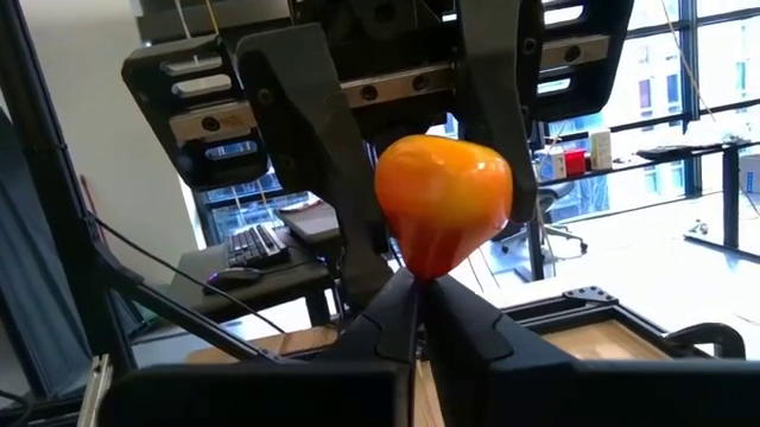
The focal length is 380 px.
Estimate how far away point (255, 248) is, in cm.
103.9
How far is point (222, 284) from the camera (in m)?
0.832
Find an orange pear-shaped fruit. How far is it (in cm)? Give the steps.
Location: (442, 176)
Edge pixels: (388, 221), (509, 169)
Apparent size = √((509 − 388)² + (221 − 169)²) = 132 px
Real size ≈ 2.9 cm
Depth = focal length × real size / apparent size = 380 × 2.9 / 132 = 8.3 cm
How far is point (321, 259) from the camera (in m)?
0.909
